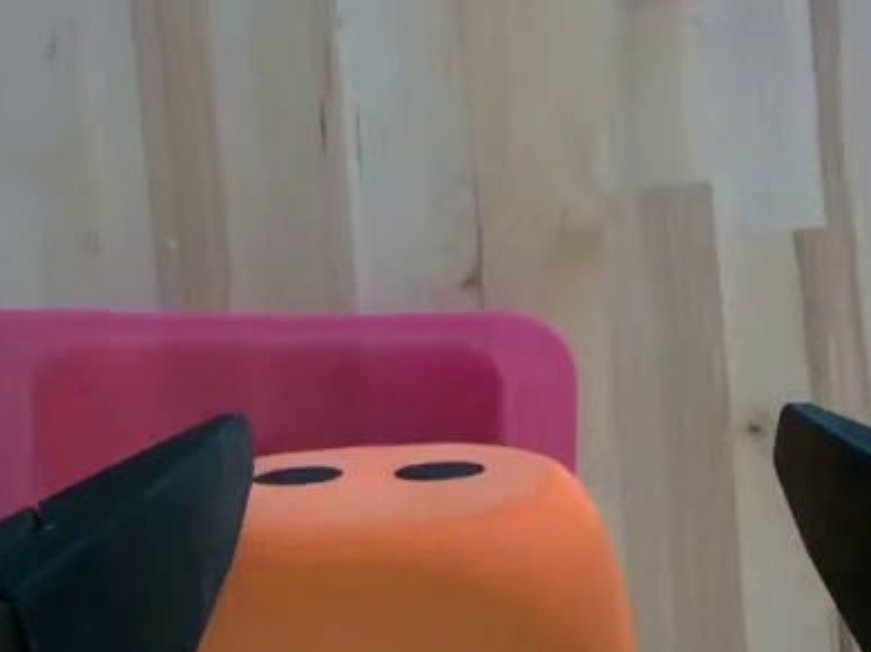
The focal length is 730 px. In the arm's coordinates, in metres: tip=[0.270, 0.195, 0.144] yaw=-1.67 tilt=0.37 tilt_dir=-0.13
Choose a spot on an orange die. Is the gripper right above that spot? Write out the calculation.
Orange die: at (403, 579)
Going straight down, the gripper lands at: (486, 379)
Error right in the image ≈ -0.019 m
Error up in the image ≈ -0.018 m
Image right, in the arm's axes = (cos(yaw), sin(yaw)) = (cos(-1.67), sin(-1.67)) = (-0.099, -0.995)
Image up, in the arm's axes = (-sin(yaw), cos(yaw)) = (0.995, -0.099)
Move = error right * image right + error up * image up = -0.019 * (-0.099, -0.995) + (-0.018) * (0.995, -0.099) = (-0.016, 0.021) m
Goal = tip + move = (0.270, 0.195) + (-0.016, 0.021) = (0.254, 0.216) m
Distance to move = sqrt((-0.016)^2 + 0.021^2) = 0.026 m
Lined up (within 0.02 m)? 0.026 >= 0.02, so no
